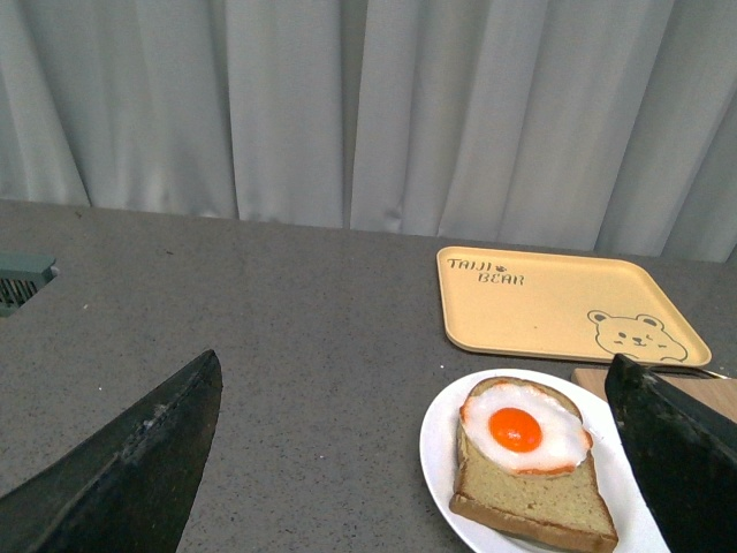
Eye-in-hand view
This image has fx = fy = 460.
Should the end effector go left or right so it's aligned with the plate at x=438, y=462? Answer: right
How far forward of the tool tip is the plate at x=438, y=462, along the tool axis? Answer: around 16.5 cm
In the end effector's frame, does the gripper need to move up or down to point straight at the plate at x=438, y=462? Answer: down
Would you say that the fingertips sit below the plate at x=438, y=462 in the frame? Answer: no
